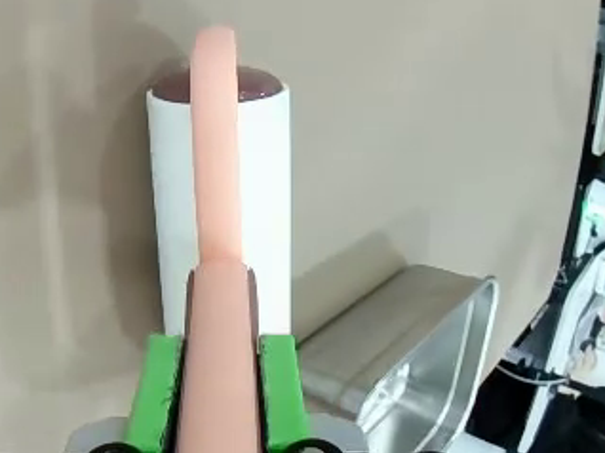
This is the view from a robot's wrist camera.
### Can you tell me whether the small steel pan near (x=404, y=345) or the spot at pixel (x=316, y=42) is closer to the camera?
The spot at pixel (x=316, y=42).

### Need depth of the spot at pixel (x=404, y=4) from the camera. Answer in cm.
34.0 centimeters.

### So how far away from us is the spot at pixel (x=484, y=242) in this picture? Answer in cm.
56.1 centimeters.

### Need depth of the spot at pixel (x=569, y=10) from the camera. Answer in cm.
63.3 centimeters.

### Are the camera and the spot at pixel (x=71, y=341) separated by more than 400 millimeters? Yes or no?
No.

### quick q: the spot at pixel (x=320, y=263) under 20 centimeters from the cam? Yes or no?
No.

